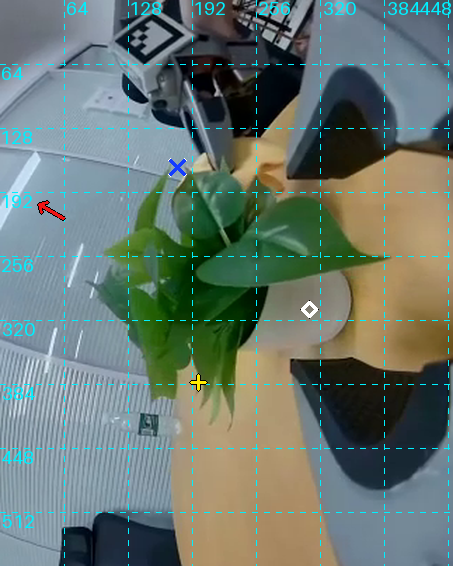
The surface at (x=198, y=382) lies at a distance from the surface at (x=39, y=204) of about 1188 mm.
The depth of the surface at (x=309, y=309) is 158 mm.
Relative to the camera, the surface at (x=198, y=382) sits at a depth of 519 mm.
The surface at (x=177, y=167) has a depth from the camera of 1199 mm.
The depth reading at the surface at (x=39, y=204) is 823 mm.
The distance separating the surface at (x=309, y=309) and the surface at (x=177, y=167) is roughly 1335 mm.
